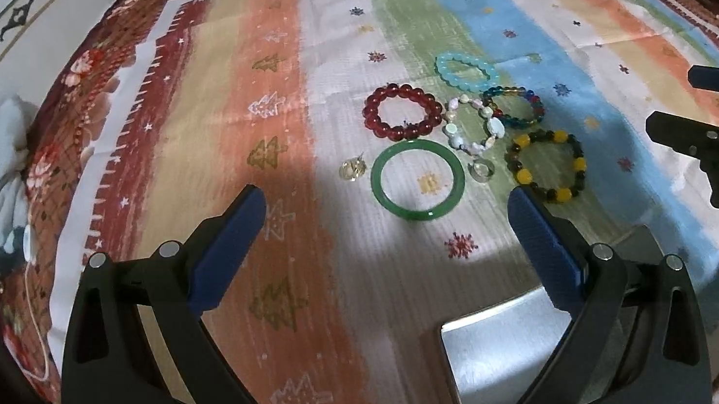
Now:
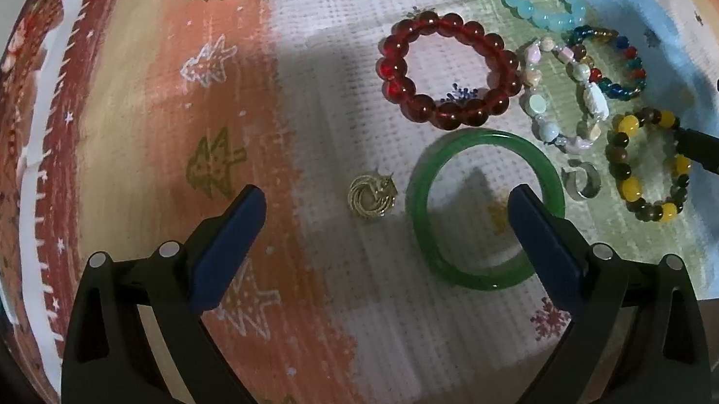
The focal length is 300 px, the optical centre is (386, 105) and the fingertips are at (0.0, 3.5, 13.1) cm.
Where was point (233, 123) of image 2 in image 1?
[281, 134]
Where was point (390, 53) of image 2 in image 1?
[369, 104]
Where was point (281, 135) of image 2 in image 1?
[308, 140]
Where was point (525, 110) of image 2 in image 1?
[444, 132]
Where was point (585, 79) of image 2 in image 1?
[488, 116]
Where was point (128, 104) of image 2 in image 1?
[207, 122]
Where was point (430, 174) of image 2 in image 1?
[384, 161]
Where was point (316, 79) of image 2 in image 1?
[329, 116]
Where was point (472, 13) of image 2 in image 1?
[420, 85]
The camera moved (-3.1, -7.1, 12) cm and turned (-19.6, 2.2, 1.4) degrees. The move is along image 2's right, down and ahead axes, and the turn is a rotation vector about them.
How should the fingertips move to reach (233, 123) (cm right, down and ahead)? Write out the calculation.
In image 1: (281, 134)
Lens distortion: large, but it mostly cancels out here
Without the rotation = (281, 134) rotated by (19.6, -2.2, -1.4) degrees = (264, 32)
Parallax in y = 32 - 123 = -91 px
Pixels from centre = 32 - 105 = -73 px
Depth = (focal length * move down - pixels from centre * move ahead) / parallax = (300 * (-7.1) - (-73) * 12) / (-91) = (-2130 - (-876)) / (-91) = -1254 / (-91) = 13.8 cm
Right of the camera ~ -7.8 cm
Down from the camera ~ 0.9 cm
Offset = (right, down, depth) - fingertips = (-7.8, 0.9, 13.8) - (0.0, 3.5, 13.1) = (-7.8, -2.6, 0.7) cm
Is that point where the fingertips would close? no
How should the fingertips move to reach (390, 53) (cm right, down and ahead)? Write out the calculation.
In image 1: (369, 104)
Lens distortion: small
Without the rotation = (369, 104) rotated by (19.6, -2.2, -1.4) degrees = (355, -3)
Parallax in y = -3 - 53 = -56 px
Pixels from centre = -3 - 105 = -108 px
Depth = (focal length * move down - pixels from centre * move ahead) / parallax = (300 * (-7.1) - (-108) * 12) / (-56) = (-2130 - (-1296)) / (-56) = -834 / (-56) = 14.9 cm
Right of the camera = (x - centre x) * depth / focal length = (390 - 386) * 14.9 / 300 = 0.2 cm
Down from the camera = (y - centre y) * depth / focal length = (53 - 105) * 14.9 / 300 = -2.6 cm
Offset = (right, down, depth) - fingertips = (0.2, -2.6, 14.9) - (0.0, 3.5, 13.1) = (0.2, -6.1, 1.8) cm
Is that point where the fingertips would close? no
